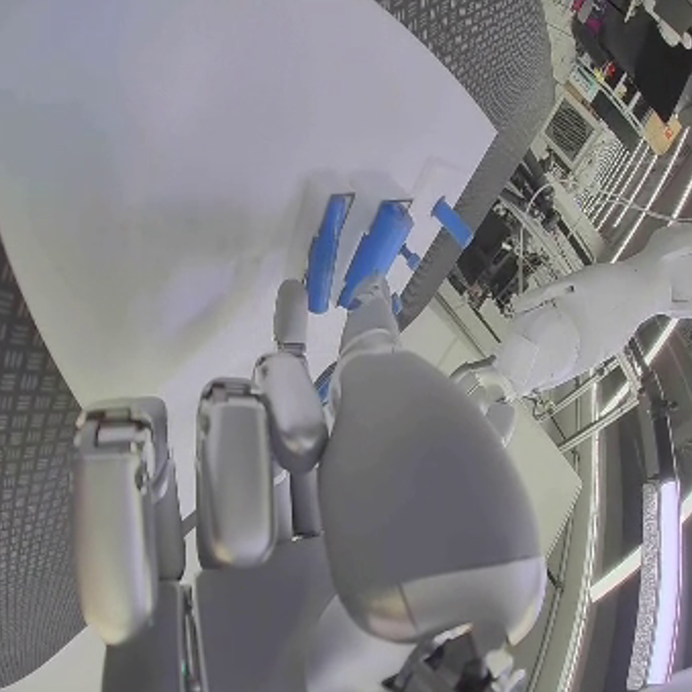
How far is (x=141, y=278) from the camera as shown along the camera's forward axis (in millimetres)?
80

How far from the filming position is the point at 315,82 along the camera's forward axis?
0.083 m

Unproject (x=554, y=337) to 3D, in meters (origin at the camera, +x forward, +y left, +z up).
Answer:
(0.314, -0.282, 0.014)

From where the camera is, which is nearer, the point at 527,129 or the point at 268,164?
the point at 268,164

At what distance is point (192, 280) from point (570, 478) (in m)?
1.604

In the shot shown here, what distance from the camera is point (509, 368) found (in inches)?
13.38

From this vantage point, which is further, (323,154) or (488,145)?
(488,145)

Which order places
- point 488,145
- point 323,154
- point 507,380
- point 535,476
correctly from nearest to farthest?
1. point 323,154
2. point 488,145
3. point 507,380
4. point 535,476

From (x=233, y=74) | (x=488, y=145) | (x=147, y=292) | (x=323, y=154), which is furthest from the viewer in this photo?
(x=488, y=145)

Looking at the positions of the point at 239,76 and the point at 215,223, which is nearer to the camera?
the point at 239,76

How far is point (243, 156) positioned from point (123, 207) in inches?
1.65

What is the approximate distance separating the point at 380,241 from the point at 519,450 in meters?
1.255

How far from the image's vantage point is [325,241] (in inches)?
5.02

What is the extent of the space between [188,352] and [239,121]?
9.0cm

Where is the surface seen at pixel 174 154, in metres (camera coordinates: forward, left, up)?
(0.064, 0.049, 0.046)

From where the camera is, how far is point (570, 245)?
62.8 centimetres

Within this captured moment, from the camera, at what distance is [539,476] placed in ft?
3.382

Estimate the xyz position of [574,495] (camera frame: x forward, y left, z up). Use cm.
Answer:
(102.1, -115.5, -57.0)

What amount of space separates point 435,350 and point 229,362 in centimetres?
126.8

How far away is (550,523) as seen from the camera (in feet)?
3.193

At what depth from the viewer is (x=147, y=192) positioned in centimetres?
6.5

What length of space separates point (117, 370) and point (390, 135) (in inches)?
6.38

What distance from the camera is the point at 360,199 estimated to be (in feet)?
0.446
